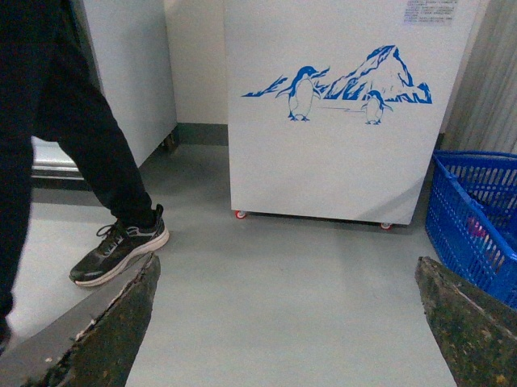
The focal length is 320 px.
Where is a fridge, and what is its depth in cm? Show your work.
Location: (340, 85)
Opposite edges: (229, 112), (445, 112)
Apparent size = 445 - 229 = 216 px
Physical size ~ 51.6 cm
Distance = focal length * physical size / apparent size = 320 * 51.6 / 216 = 76.4 cm
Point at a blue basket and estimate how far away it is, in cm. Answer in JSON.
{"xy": [471, 223], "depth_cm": 74.0}
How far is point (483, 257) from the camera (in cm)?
68.2
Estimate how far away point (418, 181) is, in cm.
84.9
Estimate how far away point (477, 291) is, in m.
0.081
